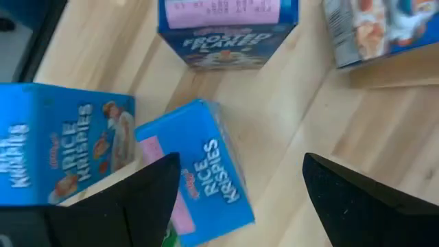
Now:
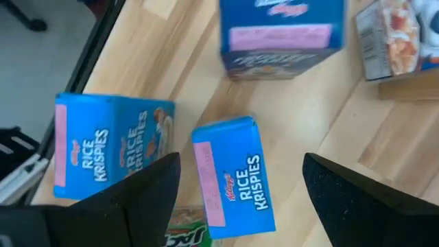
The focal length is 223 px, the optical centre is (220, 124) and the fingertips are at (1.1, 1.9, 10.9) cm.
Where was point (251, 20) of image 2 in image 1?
out of view
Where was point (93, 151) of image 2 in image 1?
[6, 151]
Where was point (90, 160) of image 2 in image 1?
[3, 162]
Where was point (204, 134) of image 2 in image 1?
[151, 127]
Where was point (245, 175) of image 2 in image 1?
[204, 166]
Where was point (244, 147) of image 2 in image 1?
[198, 133]
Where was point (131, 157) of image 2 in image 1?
[69, 157]
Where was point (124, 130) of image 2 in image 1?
[55, 125]
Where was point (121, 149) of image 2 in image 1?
[52, 148]
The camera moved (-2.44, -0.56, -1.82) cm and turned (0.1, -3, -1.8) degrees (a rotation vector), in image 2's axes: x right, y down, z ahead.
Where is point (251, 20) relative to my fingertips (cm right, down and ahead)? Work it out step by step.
Same point in image 1: out of view, so can't triangulate
Depth ~ 12.1 cm
Right of the camera = (x - centre x) * depth / focal length = (251 - 220) * 12.1 / 223 = 1.7 cm
Down from the camera = (y - centre y) * depth / focal length = (20 - 124) * 12.1 / 223 = -5.6 cm
From the fingertips = (right, down, depth) - fingertips = (1.7, -5.6, 12.1) - (1.1, 1.9, 10.9) = (0.6, -7.5, 1.2) cm
Between the fingers? no
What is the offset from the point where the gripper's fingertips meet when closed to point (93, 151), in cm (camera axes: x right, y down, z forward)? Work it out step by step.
Same point in image 1: (6, 151)
Lens distortion: small
Without the rotation = (6, 151) rotated by (-0.1, 3, 1.8) degrees = (27, 144)
Parallax in x = 27 - 93 = -66 px
Pixels from centre = 27 - 220 = -193 px
Depth = (focal length * move right - pixels from centre * move ahead) / parallax = (223 * (-2.44) - (-193) * (-1.82)) / (-66) = (-544.12 - 351.26) / (-66) = -895.38 / (-66) = 13.6 cm
Right of the camera = (x - centre x) * depth / focal length = (93 - 220) * 13.6 / 223 = -7.7 cm
Down from the camera = (y - centre y) * depth / focal length = (151 - 124) * 13.6 / 223 = 1.6 cm
From the fingertips = (right, down, depth) - fingertips = (-7.7, 1.6, 13.6) - (1.1, 1.9, 10.9) = (-8.8, -0.3, 2.7) cm
Between the fingers? no
